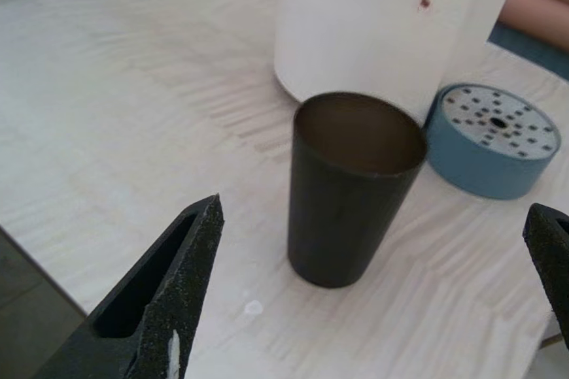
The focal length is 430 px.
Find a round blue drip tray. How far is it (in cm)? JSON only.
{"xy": [492, 140], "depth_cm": 39.7}
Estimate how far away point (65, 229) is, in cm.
31.1
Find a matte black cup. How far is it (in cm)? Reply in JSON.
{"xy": [345, 189], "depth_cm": 23.9}
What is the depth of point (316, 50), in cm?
39.8
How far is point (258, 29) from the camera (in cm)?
57.7
